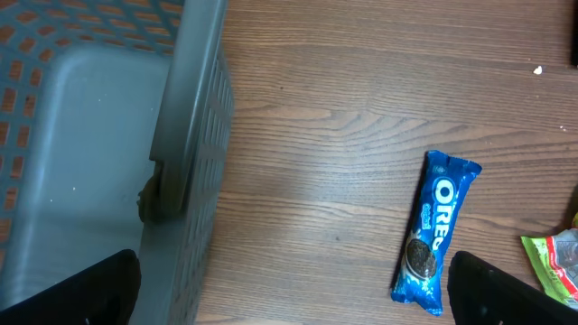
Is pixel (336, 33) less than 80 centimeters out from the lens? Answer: yes
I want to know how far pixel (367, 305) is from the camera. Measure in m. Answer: 0.388
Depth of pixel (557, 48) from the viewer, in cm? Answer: 40.5
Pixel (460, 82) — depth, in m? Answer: 0.399
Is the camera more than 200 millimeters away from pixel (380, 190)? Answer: yes
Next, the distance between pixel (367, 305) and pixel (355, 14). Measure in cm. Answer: 39.2
